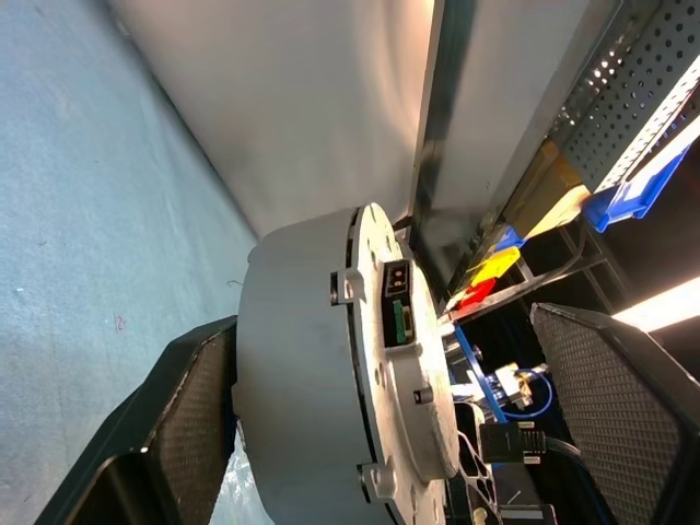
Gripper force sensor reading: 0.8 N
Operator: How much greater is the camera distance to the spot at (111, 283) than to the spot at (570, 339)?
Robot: 7.4 inches
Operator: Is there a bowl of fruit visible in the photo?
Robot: No, there is no bowl of fruit visible.
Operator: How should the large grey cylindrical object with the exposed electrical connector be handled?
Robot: Grip its sides firmly, avoiding the connector.
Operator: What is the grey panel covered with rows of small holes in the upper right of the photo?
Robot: It is a perforated panel, similar to a pegboard.
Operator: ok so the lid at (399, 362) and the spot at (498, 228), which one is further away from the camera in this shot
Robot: the spot at (498, 228)
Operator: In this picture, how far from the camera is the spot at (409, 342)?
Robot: 3.4 inches
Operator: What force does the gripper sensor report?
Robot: 0.8 N
